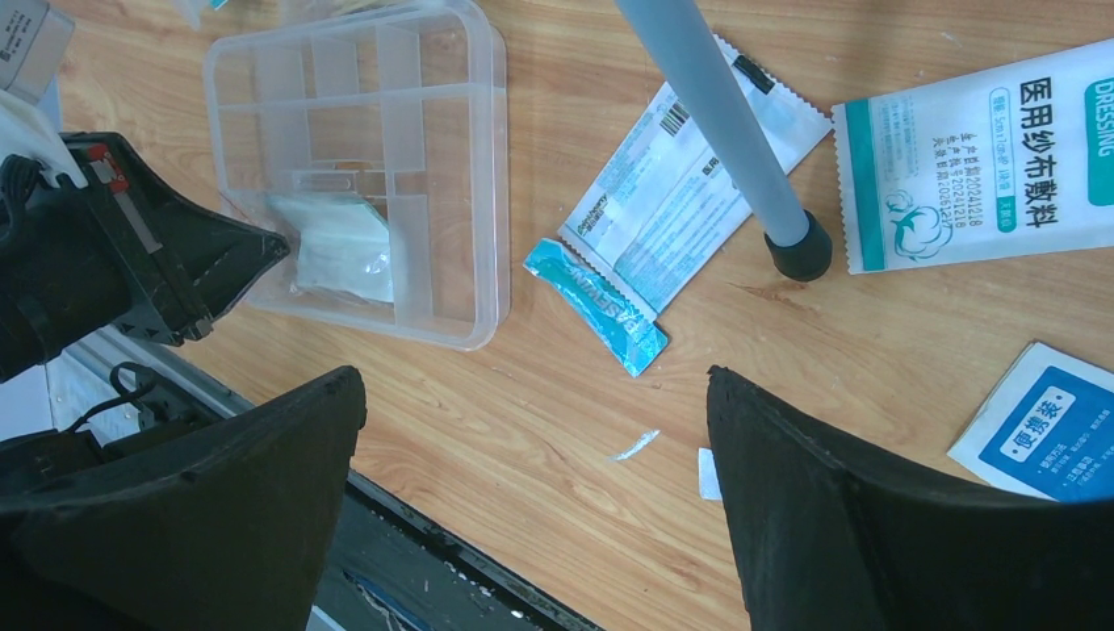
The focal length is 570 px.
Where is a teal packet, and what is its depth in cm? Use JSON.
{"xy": [598, 305], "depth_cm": 25.3}
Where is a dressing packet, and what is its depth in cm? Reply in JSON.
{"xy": [972, 151], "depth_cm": 17.6}
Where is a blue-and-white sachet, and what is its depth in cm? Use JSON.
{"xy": [1045, 421], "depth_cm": 18.2}
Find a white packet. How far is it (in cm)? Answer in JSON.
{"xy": [683, 178], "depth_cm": 22.4}
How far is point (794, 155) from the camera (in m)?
0.203
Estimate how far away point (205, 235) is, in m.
0.296
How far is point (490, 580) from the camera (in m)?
0.338
